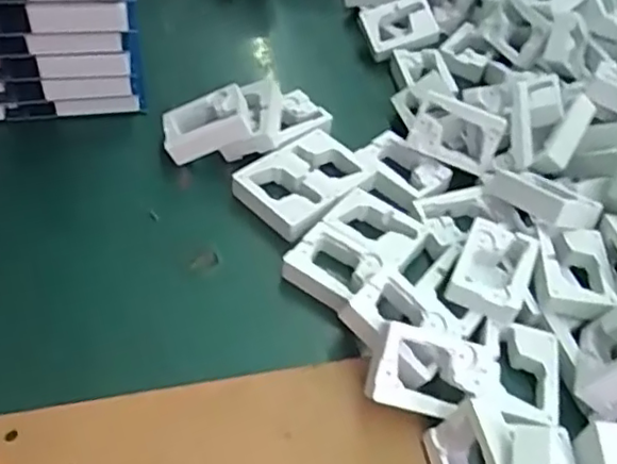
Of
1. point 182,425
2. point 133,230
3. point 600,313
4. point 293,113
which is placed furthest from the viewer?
point 293,113

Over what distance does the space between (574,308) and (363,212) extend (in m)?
0.137

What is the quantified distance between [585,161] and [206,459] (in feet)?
1.008

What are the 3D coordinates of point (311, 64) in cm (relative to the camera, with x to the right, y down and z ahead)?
(0.2, -15.2, 58.8)

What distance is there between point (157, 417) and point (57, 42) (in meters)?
0.250

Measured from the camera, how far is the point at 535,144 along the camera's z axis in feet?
1.468

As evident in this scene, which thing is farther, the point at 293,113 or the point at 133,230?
the point at 293,113

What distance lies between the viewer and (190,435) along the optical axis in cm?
31.4

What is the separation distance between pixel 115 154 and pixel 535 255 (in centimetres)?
28.1

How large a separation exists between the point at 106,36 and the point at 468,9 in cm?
32.7

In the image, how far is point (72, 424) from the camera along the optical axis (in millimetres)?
315

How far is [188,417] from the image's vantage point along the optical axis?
0.320 m

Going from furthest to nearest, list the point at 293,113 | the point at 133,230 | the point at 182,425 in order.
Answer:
the point at 293,113 → the point at 133,230 → the point at 182,425

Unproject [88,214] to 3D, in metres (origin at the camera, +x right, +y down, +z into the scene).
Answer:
(-0.138, -0.011, 0.406)

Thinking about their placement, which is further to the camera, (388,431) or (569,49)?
(569,49)

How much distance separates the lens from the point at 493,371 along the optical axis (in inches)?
13.06

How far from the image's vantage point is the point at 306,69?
0.587 m

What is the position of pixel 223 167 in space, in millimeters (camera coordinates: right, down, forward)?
(-59, -45, 450)

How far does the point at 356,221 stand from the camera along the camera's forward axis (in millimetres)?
420

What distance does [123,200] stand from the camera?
1.361 feet

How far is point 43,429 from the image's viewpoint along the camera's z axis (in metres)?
0.312

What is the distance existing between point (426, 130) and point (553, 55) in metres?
0.138

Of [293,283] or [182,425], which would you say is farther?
[293,283]
